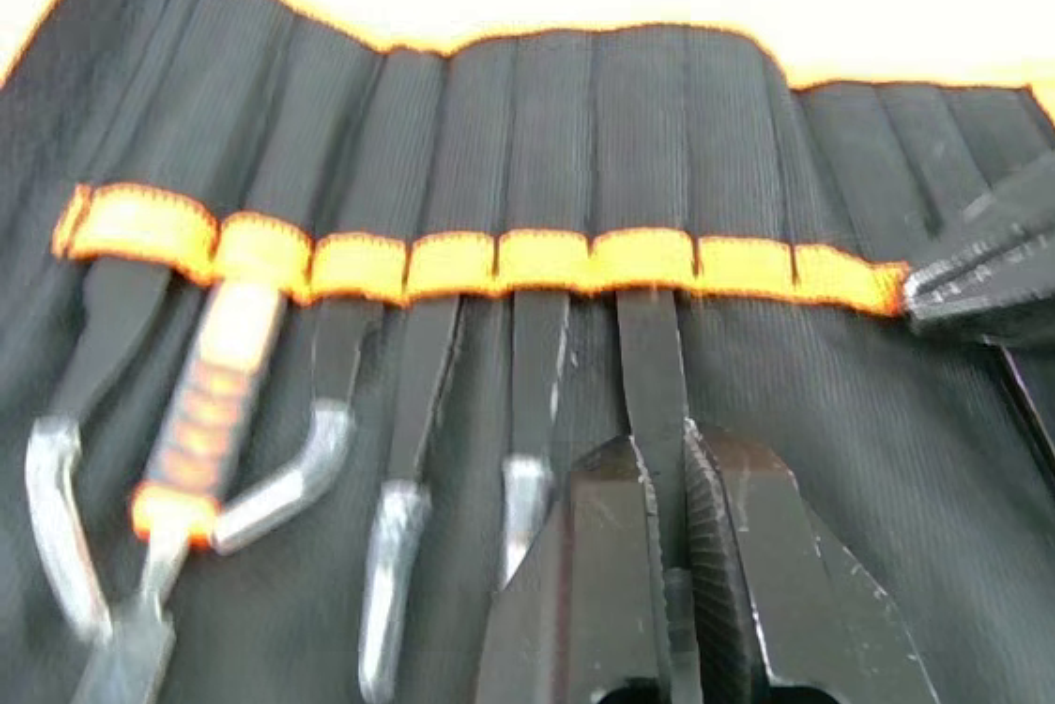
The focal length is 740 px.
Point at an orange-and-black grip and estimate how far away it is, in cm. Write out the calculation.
Location: (194, 460)
Endpoints: (169, 523), (260, 282)
Size in the image = √((260 - 169)² + (523 - 282)²) = 258 px
Physical size ≈ 3.7 cm
Distance = focal length × physical size / size in the image = 740 × 3.7 / 258 = 10.6 cm
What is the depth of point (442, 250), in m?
0.116
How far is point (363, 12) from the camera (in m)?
0.148
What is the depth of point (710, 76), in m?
0.141
